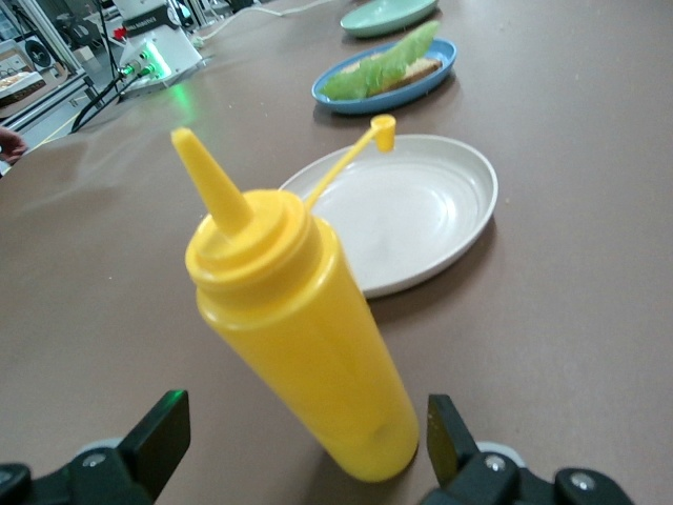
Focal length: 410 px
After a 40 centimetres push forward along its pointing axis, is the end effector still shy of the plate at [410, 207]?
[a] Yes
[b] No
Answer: [b] No
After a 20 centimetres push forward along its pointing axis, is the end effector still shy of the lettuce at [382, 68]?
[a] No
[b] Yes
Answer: [b] Yes
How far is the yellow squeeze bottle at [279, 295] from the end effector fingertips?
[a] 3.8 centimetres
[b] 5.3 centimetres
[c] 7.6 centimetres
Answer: [c] 7.6 centimetres
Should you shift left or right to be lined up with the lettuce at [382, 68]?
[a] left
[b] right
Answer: [b] right
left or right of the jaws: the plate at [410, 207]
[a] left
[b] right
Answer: [b] right
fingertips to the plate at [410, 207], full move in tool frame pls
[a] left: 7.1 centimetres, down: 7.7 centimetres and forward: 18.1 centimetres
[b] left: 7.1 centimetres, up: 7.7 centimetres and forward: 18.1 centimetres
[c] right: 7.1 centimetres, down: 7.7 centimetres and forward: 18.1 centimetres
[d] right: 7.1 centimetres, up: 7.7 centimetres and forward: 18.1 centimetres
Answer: [d] right: 7.1 centimetres, up: 7.7 centimetres and forward: 18.1 centimetres
